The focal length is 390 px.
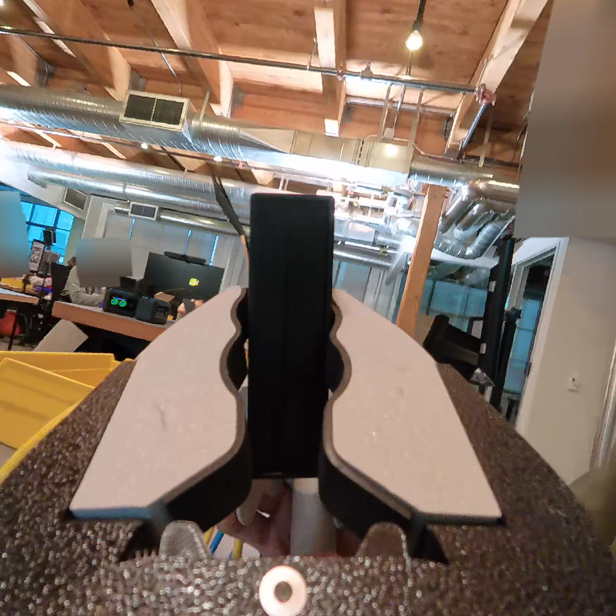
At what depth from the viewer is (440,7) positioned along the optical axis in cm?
298.7

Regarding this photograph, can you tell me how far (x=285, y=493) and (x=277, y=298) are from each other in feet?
0.514

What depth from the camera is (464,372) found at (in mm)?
1359

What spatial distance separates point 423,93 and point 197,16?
2131 mm

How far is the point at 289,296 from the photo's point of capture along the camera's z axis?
11.0 centimetres

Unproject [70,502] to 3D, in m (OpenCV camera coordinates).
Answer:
(-0.039, 0.032, 0.059)

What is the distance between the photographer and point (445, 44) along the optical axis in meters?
3.309

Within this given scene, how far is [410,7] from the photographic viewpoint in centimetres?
303.2

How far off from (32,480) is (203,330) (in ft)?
0.163

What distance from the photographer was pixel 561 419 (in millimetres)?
3682

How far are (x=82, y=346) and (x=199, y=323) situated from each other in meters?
3.746

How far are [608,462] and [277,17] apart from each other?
3957mm

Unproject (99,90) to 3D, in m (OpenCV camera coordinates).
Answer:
(-2.590, -2.644, 4.765)

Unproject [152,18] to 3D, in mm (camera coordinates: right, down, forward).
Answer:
(-1469, -2666, 3663)

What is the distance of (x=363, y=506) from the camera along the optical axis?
0.068 meters

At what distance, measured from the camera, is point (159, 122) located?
384.2 cm

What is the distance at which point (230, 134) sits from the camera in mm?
3876

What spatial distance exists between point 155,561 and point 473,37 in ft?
13.076
